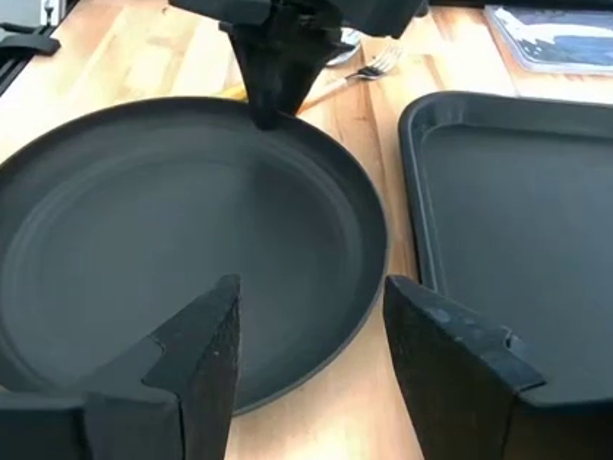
the tray near (578, 198) forward distance from tips along the gripper's axis (mm)	243
left/right shift for the tray near (578, 198) (mm)	right by 221
